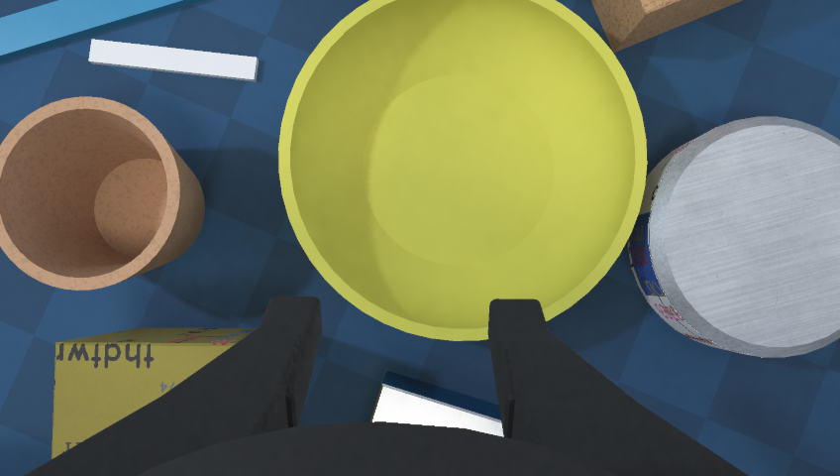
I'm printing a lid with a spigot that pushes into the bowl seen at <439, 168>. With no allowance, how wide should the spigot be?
approximately 0.121m
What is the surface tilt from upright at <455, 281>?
approximately 60 deg
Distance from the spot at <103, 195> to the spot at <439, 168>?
approximately 0.134m
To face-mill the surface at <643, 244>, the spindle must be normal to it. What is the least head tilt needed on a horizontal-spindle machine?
approximately 0 deg
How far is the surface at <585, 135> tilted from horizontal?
approximately 38 deg
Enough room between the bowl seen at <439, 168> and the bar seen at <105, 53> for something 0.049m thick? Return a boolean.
false
